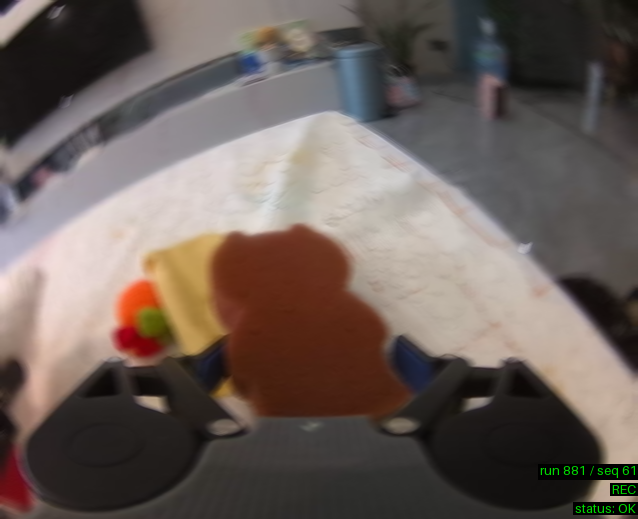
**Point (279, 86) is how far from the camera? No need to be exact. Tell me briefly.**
The depth is 125 cm.

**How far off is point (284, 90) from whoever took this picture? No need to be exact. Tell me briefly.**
It's about 127 cm away.

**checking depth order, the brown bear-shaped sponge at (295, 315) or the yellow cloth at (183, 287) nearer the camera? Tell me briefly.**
I'd say the brown bear-shaped sponge.

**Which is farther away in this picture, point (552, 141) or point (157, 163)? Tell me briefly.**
Point (157, 163) is the farther one.

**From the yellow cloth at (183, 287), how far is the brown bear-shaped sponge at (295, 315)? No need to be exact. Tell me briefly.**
Just about 10 cm.

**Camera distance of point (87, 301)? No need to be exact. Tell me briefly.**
Roughly 22 cm.

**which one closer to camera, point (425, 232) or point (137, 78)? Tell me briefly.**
Point (425, 232) is closer to the camera.

